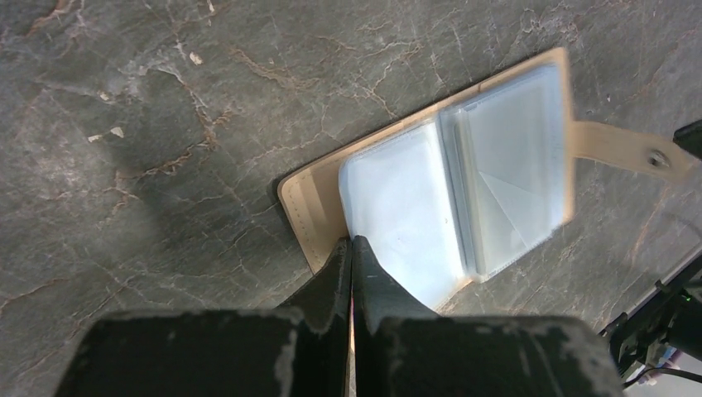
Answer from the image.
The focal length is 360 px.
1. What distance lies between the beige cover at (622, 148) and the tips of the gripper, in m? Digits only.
0.152
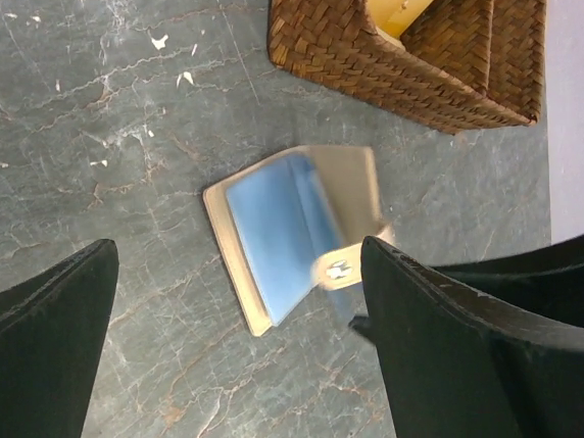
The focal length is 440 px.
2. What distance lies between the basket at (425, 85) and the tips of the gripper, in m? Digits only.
0.225
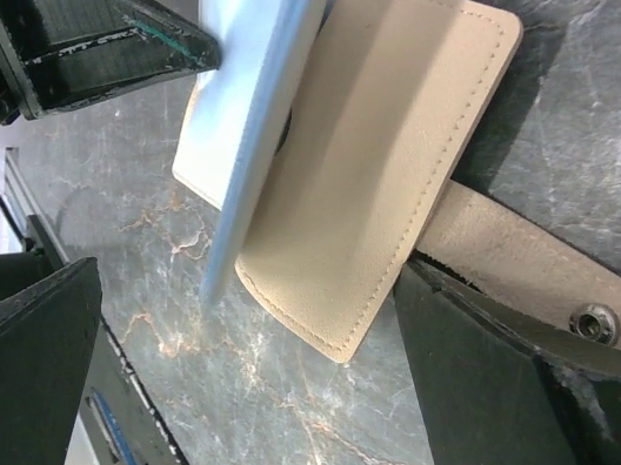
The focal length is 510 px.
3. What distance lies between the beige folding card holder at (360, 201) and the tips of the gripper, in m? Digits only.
0.038
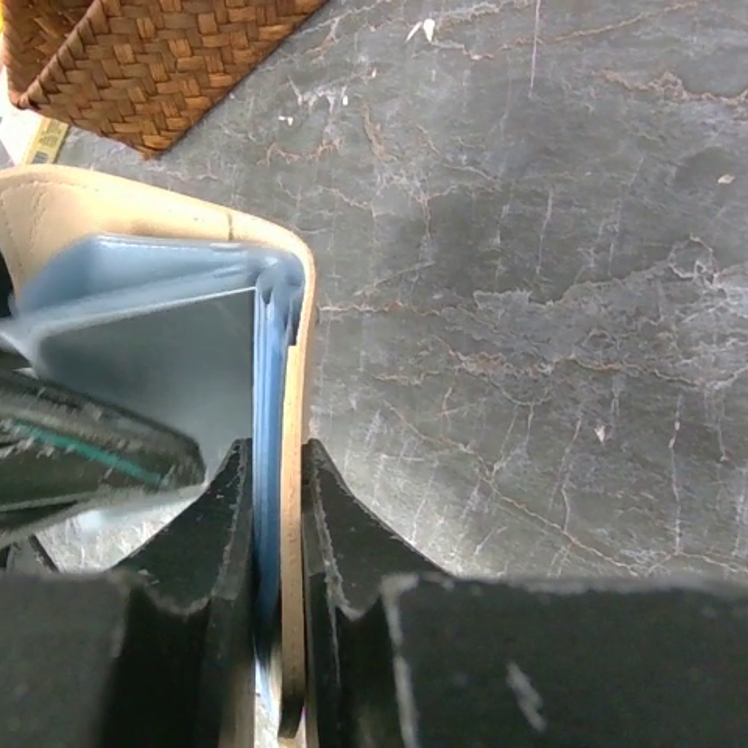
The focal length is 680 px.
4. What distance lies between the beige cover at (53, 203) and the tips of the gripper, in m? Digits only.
0.073
